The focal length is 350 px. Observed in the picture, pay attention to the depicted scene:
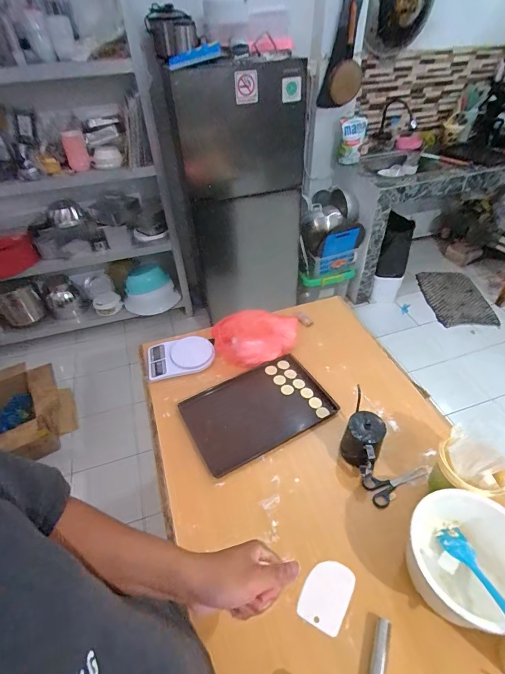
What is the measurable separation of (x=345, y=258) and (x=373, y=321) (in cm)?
45.6

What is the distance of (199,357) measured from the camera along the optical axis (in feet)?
3.495

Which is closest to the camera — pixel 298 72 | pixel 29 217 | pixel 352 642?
pixel 352 642

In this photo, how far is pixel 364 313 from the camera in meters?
2.391

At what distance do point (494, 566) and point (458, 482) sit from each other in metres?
0.155

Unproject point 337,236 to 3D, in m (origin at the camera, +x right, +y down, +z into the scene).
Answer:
(0.505, -0.596, 2.085)

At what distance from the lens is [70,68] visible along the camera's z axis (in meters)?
1.619

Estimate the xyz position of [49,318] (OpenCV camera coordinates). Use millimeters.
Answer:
(-1289, -116, 2236)

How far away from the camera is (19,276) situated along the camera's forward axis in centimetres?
199.4

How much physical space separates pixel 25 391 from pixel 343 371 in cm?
154.2

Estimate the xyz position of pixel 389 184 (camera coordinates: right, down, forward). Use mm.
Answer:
(804, -895, 2075)

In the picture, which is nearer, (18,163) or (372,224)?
(18,163)

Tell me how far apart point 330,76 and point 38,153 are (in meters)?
1.852

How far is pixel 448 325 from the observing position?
232.7 centimetres

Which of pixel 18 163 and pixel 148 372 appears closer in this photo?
pixel 148 372

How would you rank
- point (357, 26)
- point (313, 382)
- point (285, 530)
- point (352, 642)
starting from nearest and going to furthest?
1. point (352, 642)
2. point (285, 530)
3. point (313, 382)
4. point (357, 26)

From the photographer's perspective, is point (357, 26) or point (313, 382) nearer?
point (313, 382)

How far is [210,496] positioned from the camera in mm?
792

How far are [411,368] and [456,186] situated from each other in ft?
3.842

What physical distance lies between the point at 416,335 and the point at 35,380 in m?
2.207

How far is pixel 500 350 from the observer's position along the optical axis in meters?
2.110

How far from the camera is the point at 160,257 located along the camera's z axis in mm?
2203

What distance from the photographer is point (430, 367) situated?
2044 millimetres
